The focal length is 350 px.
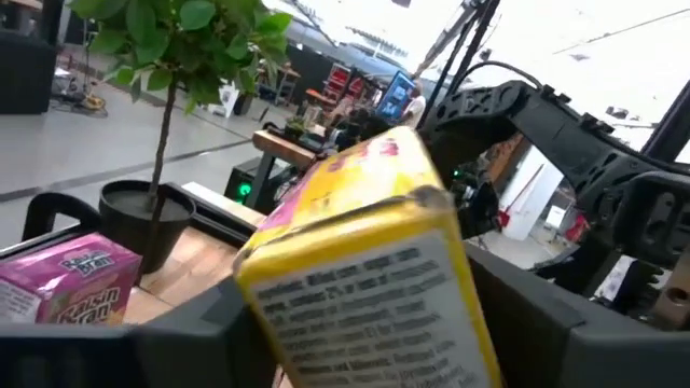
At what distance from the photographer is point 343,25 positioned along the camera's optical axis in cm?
498.7

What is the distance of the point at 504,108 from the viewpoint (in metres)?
0.365

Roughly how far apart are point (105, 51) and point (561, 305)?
1.382 ft

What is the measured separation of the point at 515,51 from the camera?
14.793 ft

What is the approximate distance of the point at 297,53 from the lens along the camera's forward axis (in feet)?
16.622

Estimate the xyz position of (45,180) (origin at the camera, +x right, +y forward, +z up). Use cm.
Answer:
(-185.6, 212.8, 10.2)

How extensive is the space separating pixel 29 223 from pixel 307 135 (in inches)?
62.50

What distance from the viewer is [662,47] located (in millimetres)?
3913

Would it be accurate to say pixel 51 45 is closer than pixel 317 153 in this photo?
No

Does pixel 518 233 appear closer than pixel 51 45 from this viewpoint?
No

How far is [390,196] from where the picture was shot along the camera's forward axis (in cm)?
6.6

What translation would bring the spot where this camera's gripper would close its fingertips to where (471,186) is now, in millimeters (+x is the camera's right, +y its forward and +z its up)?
(551, 1465, 65)

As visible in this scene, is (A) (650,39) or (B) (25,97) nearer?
(B) (25,97)

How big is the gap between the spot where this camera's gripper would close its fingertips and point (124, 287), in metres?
0.237

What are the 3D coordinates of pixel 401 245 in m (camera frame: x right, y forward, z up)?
(0.010, 0.061, -0.008)

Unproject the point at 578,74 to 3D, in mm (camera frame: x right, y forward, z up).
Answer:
(2949, 4410, 1559)

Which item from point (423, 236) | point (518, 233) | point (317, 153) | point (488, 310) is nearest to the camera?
point (423, 236)

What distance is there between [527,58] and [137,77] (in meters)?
5.143

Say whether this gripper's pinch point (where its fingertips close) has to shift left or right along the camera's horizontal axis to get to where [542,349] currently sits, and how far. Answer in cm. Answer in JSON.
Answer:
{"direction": "right", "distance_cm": 2.7}

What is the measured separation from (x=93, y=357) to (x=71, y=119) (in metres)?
4.004

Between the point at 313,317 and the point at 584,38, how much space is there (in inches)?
213.37

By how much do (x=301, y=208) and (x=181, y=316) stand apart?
3.3cm

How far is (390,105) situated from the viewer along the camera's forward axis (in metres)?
3.023

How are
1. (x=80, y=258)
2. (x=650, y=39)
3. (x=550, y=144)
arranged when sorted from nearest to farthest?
(x=80, y=258)
(x=550, y=144)
(x=650, y=39)

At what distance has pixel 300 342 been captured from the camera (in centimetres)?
7.1

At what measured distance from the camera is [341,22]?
4.978 meters

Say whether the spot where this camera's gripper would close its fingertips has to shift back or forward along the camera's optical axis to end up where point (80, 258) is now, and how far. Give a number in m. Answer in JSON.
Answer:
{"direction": "forward", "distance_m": 0.123}
